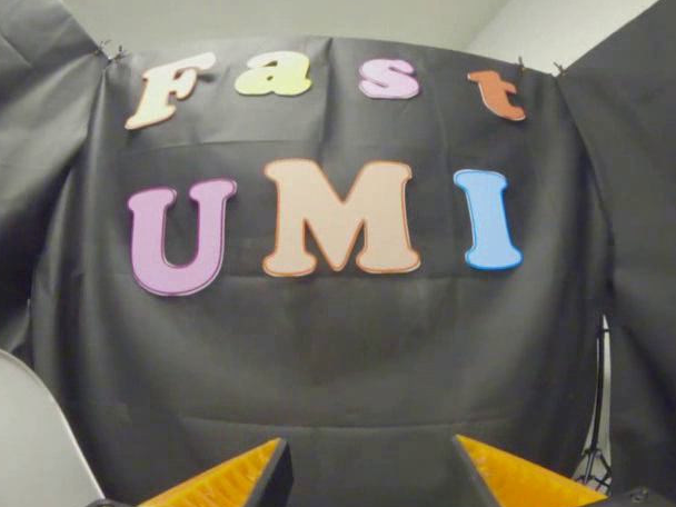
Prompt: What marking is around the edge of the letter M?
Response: A darker orange outline

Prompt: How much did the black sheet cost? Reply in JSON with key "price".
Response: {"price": "can't tell from the photo"}

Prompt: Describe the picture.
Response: Colourful letters spelling "Fast UMI" are fixed to a black sheet hung as a backdrop, with two orange gripper fingers at the bottom edge.

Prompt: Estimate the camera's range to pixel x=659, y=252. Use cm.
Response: 64.8 centimetres

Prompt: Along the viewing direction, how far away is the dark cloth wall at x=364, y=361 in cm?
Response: 67.2 centimetres

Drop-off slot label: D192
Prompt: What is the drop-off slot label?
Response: The drop-off slot label is D192.

